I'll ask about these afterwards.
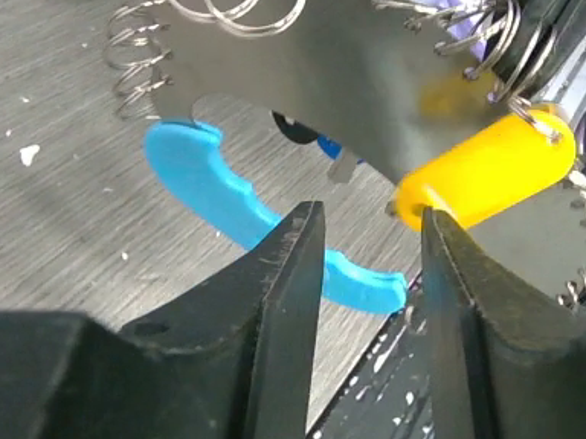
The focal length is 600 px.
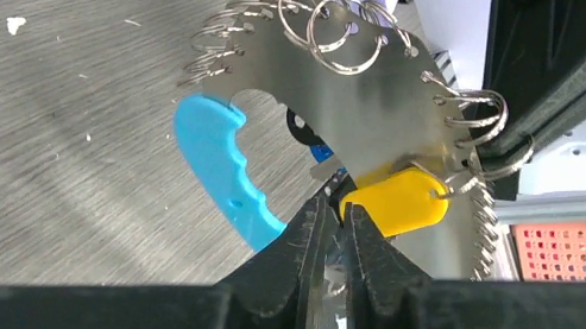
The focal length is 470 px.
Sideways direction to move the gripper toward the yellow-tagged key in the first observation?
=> right
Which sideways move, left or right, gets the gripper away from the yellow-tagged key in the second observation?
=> left
